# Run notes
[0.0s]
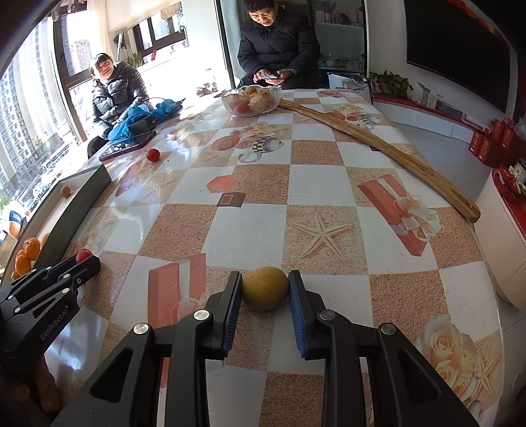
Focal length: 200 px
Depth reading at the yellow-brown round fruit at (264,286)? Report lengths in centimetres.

Maybe 10.3 centimeters.

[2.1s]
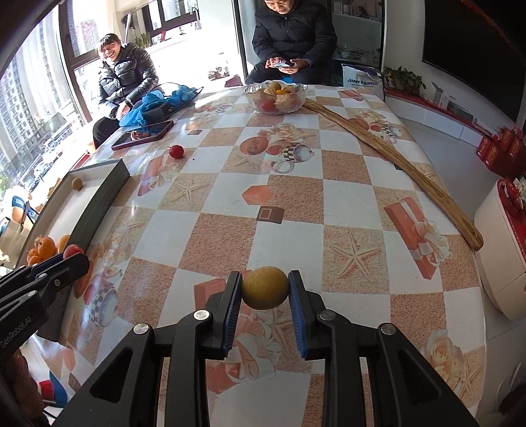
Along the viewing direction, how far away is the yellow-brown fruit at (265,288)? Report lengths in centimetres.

Close to 10.1 centimeters.

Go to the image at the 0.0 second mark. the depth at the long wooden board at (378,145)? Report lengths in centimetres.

I'd say 21.8 centimeters.

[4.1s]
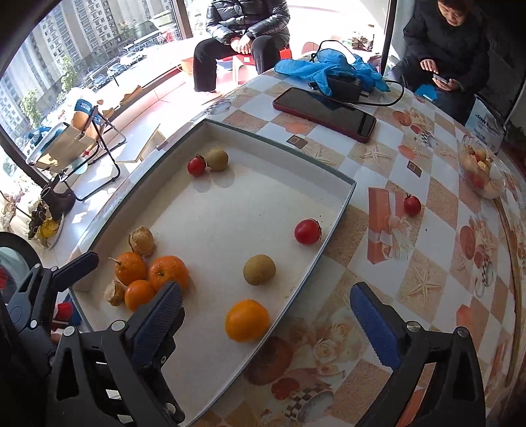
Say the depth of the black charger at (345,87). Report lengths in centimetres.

The depth is 27.2 centimeters.

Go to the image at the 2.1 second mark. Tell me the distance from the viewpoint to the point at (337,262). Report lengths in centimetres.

Estimated at 16.4 centimeters.

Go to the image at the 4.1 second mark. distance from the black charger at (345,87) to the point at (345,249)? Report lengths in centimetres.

Approximately 28.1 centimeters.

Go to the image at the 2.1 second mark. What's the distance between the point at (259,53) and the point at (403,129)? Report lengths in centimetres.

Estimated: 110.9 centimeters.

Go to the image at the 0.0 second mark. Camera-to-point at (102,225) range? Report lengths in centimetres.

It's about 19.4 centimeters away.

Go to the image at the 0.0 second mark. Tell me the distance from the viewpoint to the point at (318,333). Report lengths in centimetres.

The camera is 6.8 centimeters from the point at (318,333).

